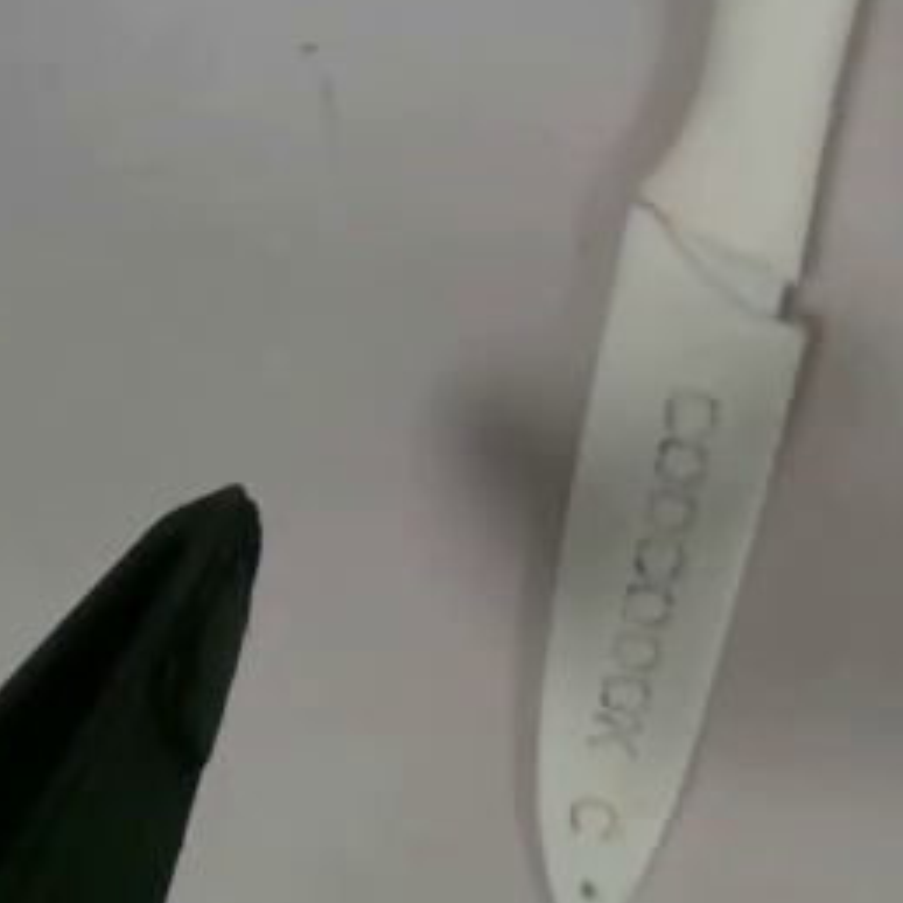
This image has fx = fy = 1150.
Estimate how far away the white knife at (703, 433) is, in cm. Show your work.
Real span ~ 2.5 cm
Edges: (590, 410), (775, 449)
Apparent span = sqrt((775 - 590)**2 + (449 - 410)**2) = 189 px
Distance from the camera = focal length * real span / apparent span = 1150 * 2.5 / 189 = 15.2 cm
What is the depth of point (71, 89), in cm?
14.2
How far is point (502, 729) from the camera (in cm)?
16.9
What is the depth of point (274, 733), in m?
0.172
